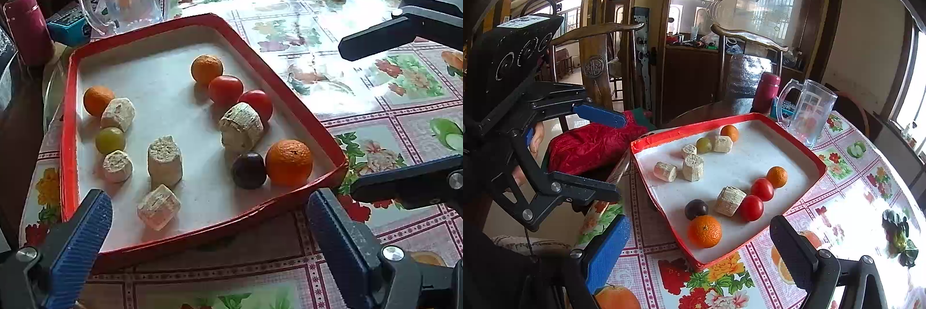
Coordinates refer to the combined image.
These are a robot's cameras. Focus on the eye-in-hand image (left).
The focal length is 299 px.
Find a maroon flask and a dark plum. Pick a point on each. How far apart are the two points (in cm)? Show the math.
Maroon flask: pixel (27, 28), depth ≈ 44.3 cm
Dark plum: pixel (249, 170), depth ≈ 21.1 cm
Gap across the image ≈ 39.8 cm
Depth gap = 44.3 - 21.1 = 23.2 cm
Straight-line distance = √(gap across the image² + depth gap²) = √(39.8² + 23.2²) = 46.1 cm
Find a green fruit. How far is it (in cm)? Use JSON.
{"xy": [111, 139], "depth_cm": 24.9}
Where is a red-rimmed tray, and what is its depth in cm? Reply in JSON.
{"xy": [69, 104], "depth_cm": 28.9}
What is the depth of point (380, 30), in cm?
16.0
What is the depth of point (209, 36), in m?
0.40
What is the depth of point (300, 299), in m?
0.15
